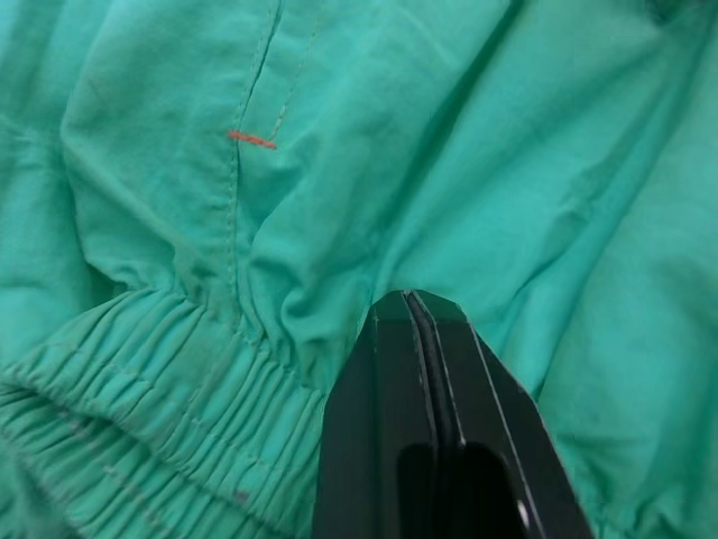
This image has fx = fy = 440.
Which is the more distant of point [472, 210] and point [46, 450]?
=> point [472, 210]
Please report the distance between the lens and point [710, 55]. No need to be exact.
=> 4 in
Tell me the distance from the viewpoint to point [244, 79]. No need to be exact.
=> 4 in
What's the depth of point [641, 151] in this frame? No need to be exact.
=> 4 in
For this image, determine the depth of point [110, 200]. No need to be exact.
=> 4 in
Estimate the distance between the camera and point [710, 162]. No need to be exact.
=> 3 in
Tell me how far it is between point [110, 200] and point [710, 55]. No need to be exact.
=> 5 in
